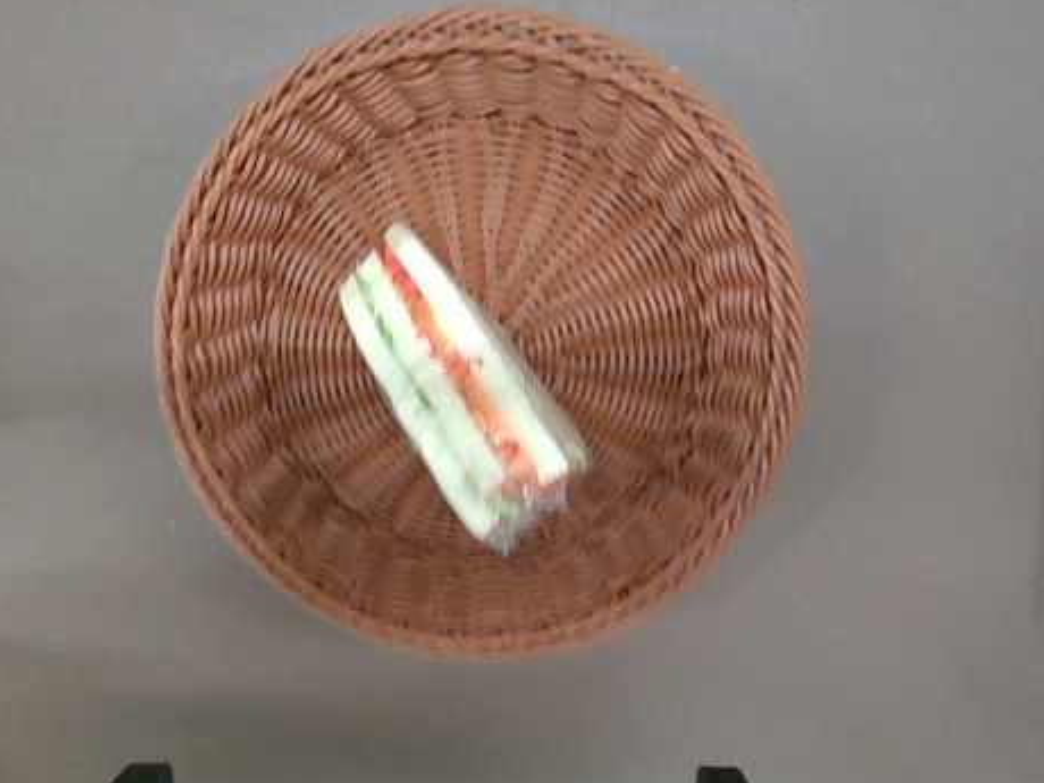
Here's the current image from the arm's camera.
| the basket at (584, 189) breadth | 11 in |
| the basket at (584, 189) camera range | 16 in |
